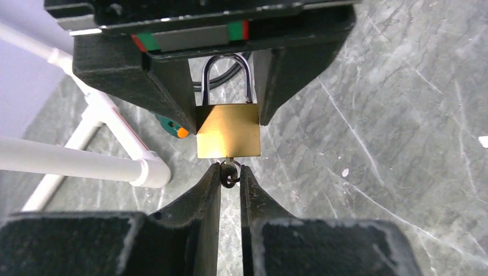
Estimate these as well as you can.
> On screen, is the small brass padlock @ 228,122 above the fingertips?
Yes.
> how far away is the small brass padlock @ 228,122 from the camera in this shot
14.0 centimetres.
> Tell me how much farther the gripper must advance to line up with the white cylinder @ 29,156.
2.9 centimetres.
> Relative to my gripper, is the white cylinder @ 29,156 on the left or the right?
Left.
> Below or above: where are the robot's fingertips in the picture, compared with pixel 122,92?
Below.
